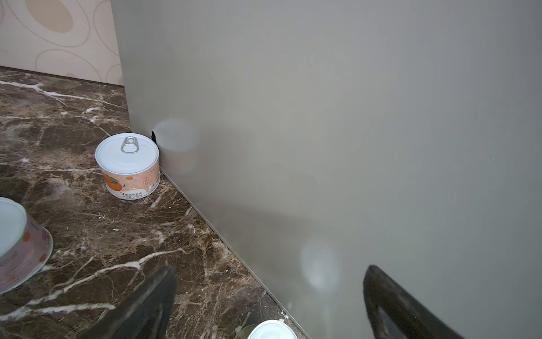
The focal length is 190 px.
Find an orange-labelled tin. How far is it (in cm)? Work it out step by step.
Pixel: (127, 167)
Edge pixels: (125, 133), (129, 199)
Span in the image = sqrt((129 - 125)^2 + (199 - 133)^2) = 66 px
Physical span ≈ 9.5 cm
Depth = focal length * physical span / span in the image = 190 * 9.5 / 66 = 27.3 cm
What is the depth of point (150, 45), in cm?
21.2
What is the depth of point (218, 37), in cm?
15.9
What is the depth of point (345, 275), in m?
0.185
